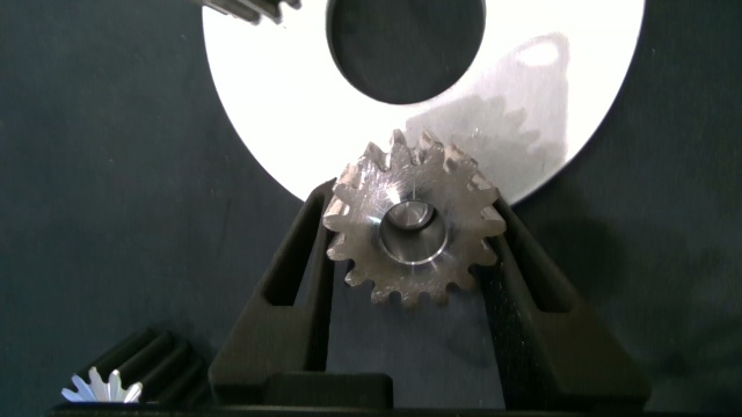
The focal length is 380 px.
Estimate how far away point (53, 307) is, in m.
0.181
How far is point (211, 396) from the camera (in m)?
0.174
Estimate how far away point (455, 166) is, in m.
0.088
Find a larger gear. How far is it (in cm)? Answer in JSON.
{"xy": [400, 192], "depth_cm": 9.0}
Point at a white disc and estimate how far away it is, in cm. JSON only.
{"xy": [522, 110], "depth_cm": 12.2}
